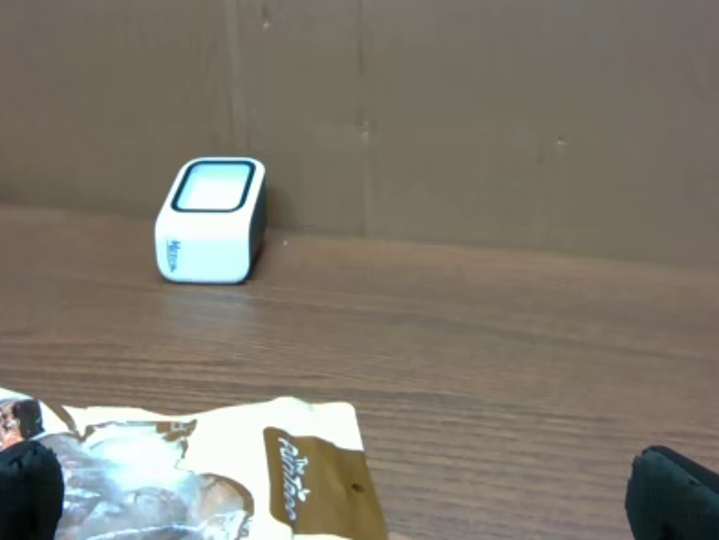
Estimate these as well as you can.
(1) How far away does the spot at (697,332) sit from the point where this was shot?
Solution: 0.473 meters
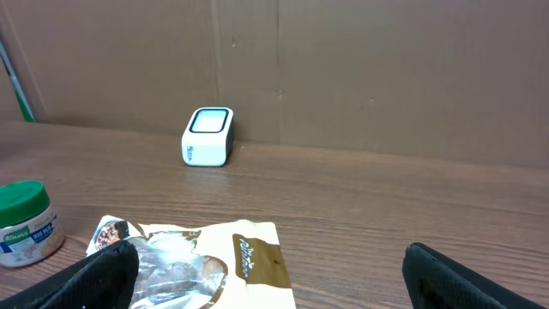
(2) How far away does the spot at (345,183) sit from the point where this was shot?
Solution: 0.493 meters
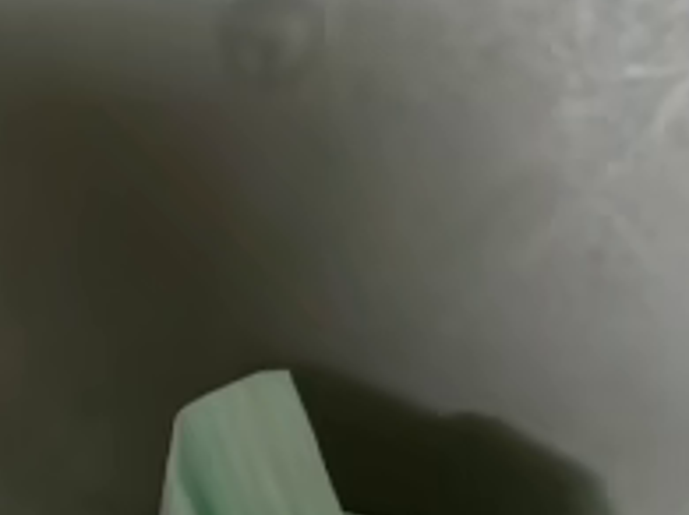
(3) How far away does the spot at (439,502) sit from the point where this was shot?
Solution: 0.097 meters
